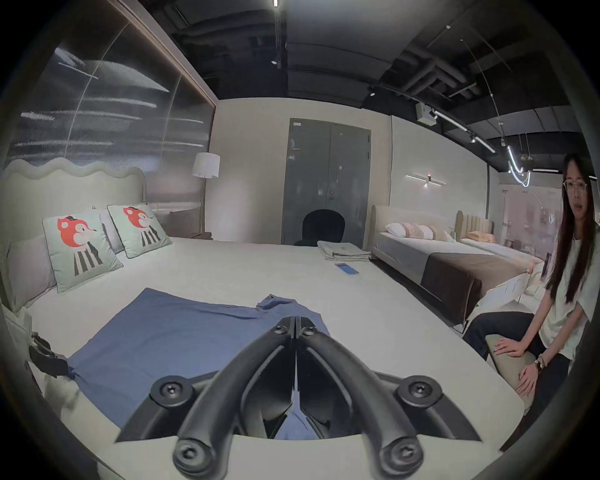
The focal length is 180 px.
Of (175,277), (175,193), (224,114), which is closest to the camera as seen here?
(175,277)

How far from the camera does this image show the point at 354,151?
8.917ft

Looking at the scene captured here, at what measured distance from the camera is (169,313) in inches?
15.72

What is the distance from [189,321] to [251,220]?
8.464 ft

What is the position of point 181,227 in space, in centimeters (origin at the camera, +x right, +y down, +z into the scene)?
(-162.1, -17.8, 208.1)

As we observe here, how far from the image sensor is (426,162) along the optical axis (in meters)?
2.77

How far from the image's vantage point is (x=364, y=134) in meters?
2.65

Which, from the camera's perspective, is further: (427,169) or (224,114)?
(427,169)

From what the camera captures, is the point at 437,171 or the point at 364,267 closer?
the point at 364,267

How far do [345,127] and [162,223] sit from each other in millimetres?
3131

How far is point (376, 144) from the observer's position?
2.70 meters

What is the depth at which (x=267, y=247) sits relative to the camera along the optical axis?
1.25 metres

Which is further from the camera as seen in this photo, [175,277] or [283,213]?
[283,213]

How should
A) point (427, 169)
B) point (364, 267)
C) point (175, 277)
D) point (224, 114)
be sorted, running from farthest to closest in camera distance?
point (427, 169) → point (224, 114) → point (364, 267) → point (175, 277)

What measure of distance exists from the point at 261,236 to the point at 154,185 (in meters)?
1.82

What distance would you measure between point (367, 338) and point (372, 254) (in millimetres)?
2711

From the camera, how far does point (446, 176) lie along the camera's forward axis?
2.83 meters

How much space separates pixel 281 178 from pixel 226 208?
1053mm

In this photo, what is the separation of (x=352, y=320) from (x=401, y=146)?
11.424 ft

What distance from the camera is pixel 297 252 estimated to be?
1.17m

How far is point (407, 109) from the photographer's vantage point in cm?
255.7

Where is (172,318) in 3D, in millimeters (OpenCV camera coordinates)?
(-356, 216, 384)

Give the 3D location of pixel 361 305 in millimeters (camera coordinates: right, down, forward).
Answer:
(214, 225, 570)
